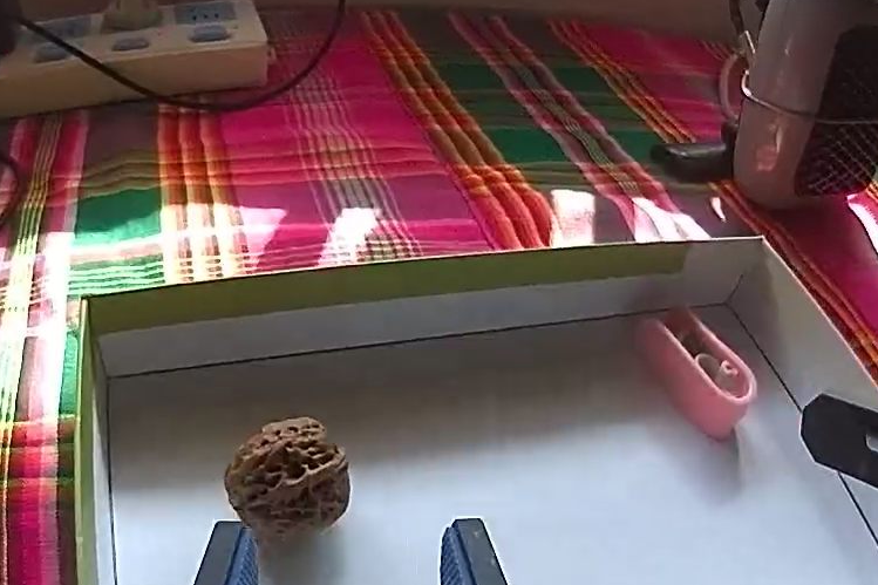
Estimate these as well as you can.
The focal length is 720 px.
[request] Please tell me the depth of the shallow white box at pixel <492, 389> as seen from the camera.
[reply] 22.4 cm
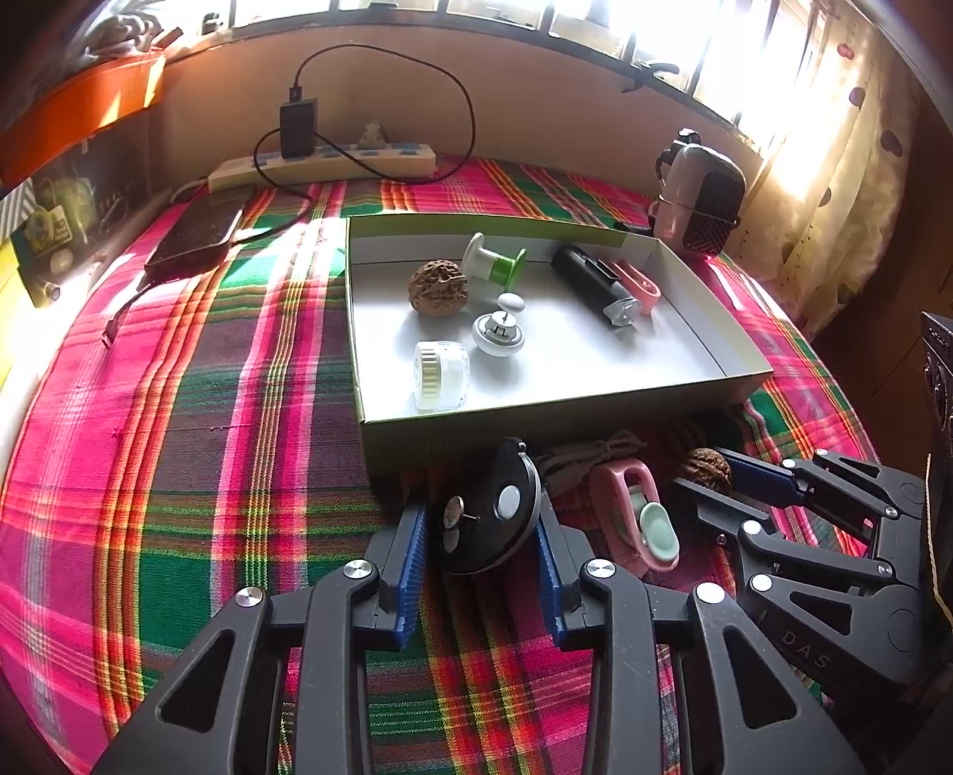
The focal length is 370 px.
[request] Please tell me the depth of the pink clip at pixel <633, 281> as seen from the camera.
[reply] 22.9 cm
